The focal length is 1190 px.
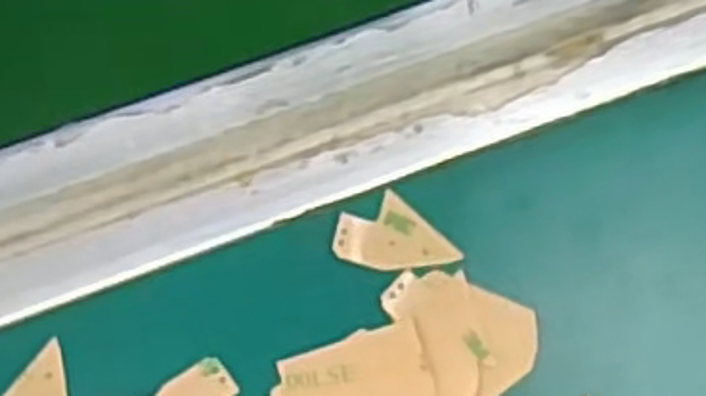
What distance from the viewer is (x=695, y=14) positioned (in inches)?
10.82

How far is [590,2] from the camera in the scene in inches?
10.85

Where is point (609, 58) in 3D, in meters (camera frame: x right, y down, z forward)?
(0.058, -0.032, 0.271)

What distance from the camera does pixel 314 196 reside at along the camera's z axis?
26.2 cm

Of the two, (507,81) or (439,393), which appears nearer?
(439,393)

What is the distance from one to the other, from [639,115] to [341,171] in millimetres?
69

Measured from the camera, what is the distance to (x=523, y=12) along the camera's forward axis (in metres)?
0.275

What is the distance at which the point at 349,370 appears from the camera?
246mm

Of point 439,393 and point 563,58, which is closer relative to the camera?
point 439,393

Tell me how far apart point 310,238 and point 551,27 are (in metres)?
0.074

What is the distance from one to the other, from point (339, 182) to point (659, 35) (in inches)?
3.20

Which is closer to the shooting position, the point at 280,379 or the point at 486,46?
the point at 280,379

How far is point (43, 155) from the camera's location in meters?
0.264

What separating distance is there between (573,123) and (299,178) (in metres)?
0.063

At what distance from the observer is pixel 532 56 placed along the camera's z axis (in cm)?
27.0

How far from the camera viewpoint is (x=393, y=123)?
26.6 cm

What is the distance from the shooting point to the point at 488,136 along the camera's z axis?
26.6 centimetres

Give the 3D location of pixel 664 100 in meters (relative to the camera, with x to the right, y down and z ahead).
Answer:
(0.071, -0.022, 0.271)

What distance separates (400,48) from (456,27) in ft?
0.046

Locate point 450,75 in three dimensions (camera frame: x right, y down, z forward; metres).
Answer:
(0.022, -0.027, 0.268)

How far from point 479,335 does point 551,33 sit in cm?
7.3
